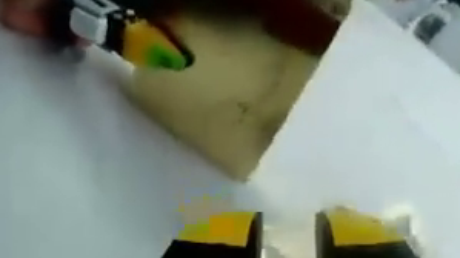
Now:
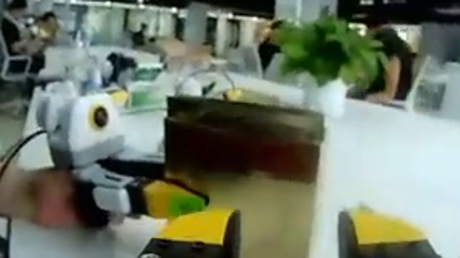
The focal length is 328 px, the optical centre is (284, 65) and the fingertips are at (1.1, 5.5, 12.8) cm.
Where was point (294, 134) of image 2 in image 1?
out of view
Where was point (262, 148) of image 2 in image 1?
[278, 1]
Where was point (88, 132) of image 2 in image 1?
out of view
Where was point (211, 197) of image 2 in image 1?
[197, 55]
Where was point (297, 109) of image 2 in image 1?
out of view
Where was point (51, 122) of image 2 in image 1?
out of view
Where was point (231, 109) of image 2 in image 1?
out of view
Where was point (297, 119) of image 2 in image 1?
out of view
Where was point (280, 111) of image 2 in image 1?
out of view
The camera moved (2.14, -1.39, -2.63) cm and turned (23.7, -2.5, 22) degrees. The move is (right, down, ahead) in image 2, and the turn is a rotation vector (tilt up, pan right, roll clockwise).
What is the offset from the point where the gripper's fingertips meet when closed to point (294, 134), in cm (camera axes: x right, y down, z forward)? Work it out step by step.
In image 1: out of view, so can't triangulate
Estimated depth ≈ 21.4 cm
Right of the camera = (x − centre x) × depth / focal length = (294 − 284) × 21.4 / 328 = 0.7 cm
Down from the camera = (y − centre y) × depth / focal length = (134 − 65) × 21.4 / 328 = 4.5 cm
From the fingertips = (right, down, depth) − fingertips = (0.7, 4.5, 21.4) − (1.1, 5.5, 12.8) = (-0.4, -1.0, 8.6) cm
Between the fingers? no
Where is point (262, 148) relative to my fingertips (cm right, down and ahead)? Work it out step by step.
In image 1: (278, 1)
Lens distortion: small
Without the rotation = (278, 1) rotated by (-23.7, 2.5, -22) degrees = (295, 140)
Shift in x = 295 − 262 = 33 px
Pixels from centre = 295 − 284 = 11 px
Depth = (focal length × move right − pixels from centre × move ahead) / shift = (328 × 2.14 − 11 × (-2.63)) / 33 = (701.92 − (-28.93)) / 33 = 730.85 / 33 = 22.1 cm
Right of the camera ≈ -1.5 cm
Down from the camera ≈ 5.8 cm
From the fingertips = (right, down, depth) − fingertips = (-1.5, 5.8, 22.1) − (1.1, 5.5, 12.8) = (-2.6, 0.3, 9.3) cm
Between the fingers? no
